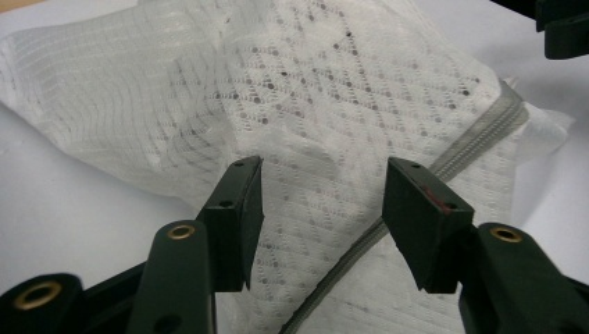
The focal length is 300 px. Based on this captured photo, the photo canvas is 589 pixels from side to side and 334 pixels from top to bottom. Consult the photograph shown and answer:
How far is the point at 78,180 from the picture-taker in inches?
7.13

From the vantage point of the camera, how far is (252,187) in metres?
0.087

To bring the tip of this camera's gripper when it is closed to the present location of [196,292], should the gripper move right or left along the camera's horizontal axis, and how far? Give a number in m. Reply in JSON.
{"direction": "left", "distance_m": 0.028}

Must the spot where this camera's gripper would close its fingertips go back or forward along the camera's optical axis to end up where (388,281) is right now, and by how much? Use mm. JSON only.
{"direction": "forward", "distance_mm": 33}

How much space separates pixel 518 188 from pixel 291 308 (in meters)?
0.178

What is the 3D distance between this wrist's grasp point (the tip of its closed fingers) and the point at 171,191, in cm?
10.0

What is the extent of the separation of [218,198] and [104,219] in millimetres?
129

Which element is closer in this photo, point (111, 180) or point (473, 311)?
point (473, 311)

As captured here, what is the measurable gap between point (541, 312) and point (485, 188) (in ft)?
0.205

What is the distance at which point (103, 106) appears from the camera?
0.191 metres

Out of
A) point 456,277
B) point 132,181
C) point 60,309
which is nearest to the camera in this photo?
point 60,309

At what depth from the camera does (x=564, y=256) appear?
0.178 metres

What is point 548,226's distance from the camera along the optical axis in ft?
0.622

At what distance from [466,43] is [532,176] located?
168 mm

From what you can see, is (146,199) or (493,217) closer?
(493,217)

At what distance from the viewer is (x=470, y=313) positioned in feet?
0.210

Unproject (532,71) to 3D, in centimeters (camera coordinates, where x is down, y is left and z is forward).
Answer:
(-9.3, -23.6, 29.4)

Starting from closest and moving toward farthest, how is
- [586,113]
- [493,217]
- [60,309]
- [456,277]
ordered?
1. [60,309]
2. [456,277]
3. [493,217]
4. [586,113]

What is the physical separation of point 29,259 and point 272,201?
0.136m

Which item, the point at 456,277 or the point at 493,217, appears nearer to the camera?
the point at 456,277

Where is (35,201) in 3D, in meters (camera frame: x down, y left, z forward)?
(0.020, 0.149, 0.172)

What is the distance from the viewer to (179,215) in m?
0.176

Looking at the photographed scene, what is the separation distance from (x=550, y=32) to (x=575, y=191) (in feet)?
0.357

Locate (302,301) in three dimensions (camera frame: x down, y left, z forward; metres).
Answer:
(0.061, -0.004, 0.136)

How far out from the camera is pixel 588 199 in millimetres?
202

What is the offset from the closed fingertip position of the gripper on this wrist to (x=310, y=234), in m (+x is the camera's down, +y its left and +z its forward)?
(0.024, 0.003, 0.022)

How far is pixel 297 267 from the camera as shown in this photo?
134mm
